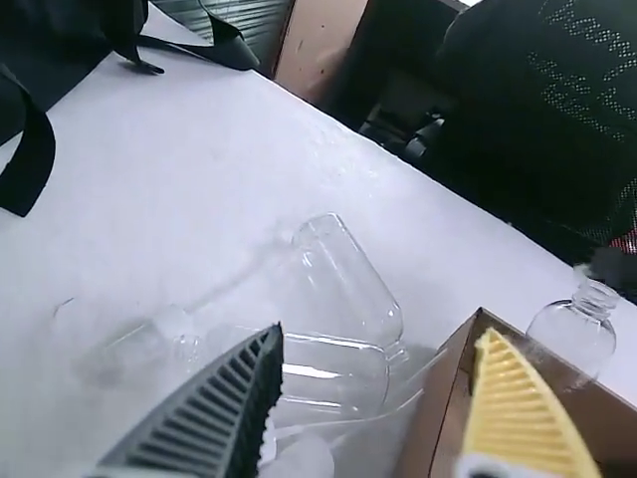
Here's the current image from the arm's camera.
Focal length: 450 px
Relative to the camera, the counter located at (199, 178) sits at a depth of 34 centimetres.
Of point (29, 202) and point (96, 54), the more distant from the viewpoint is point (96, 54).
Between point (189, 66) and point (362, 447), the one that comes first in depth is point (362, 447).
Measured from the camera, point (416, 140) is 70 centimetres away.
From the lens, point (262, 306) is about 28 centimetres away.
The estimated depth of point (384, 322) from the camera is 31 centimetres.
